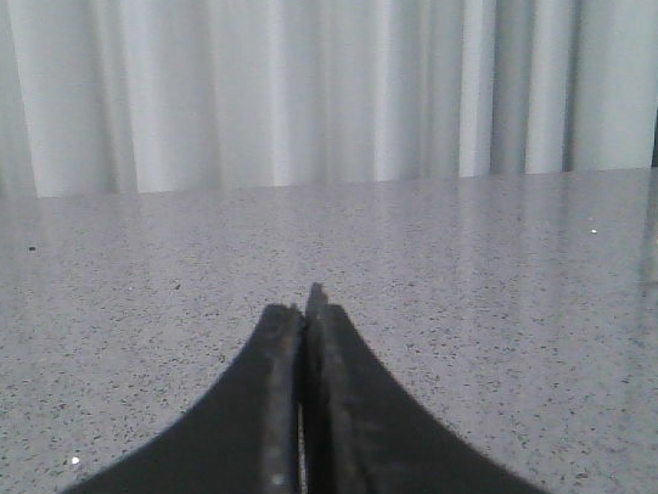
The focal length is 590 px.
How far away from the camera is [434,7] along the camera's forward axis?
2.307ft

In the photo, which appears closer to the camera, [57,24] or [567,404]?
[567,404]

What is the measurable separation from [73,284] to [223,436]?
437mm

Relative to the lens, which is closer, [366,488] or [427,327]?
[366,488]

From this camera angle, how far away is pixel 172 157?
2.425 ft

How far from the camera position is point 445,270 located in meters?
0.465

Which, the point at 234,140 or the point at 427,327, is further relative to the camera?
the point at 234,140

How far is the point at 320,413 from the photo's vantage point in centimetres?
9.2

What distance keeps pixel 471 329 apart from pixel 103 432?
0.216 metres

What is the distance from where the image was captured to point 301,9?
2.273ft

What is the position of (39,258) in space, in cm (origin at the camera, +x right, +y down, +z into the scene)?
(-25.9, 1.0, 53.0)

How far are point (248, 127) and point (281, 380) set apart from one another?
0.678m

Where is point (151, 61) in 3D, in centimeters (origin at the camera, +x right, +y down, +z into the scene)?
(-21.2, -22.1, 69.5)

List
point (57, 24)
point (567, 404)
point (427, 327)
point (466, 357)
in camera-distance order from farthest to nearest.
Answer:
1. point (57, 24)
2. point (427, 327)
3. point (466, 357)
4. point (567, 404)

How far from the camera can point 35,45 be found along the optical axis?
690mm

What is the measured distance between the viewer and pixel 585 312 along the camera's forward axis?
15.40 inches

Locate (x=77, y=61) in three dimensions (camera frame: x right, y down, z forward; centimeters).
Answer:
(-30.8, -22.7, 71.0)

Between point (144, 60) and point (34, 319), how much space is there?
394 mm

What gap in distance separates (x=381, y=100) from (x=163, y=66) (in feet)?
0.875

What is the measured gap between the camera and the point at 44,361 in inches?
13.88

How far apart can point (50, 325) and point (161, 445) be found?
369mm

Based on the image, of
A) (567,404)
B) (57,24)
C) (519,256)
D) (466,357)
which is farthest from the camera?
(57,24)

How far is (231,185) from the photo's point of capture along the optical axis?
76.8 centimetres
